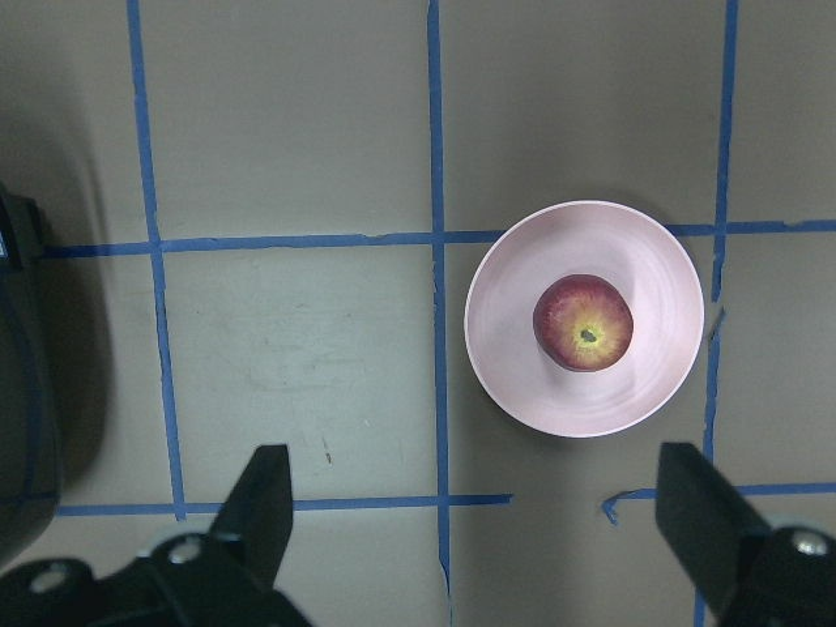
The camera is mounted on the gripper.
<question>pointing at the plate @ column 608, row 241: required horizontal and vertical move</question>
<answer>Right by 128 mm, then up by 24 mm</answer>
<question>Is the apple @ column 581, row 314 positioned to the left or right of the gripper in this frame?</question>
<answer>Right</answer>
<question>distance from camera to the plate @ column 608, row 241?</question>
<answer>Roughly 506 mm</answer>
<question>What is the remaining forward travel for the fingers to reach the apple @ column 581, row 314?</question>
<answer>Roughly 296 mm</answer>
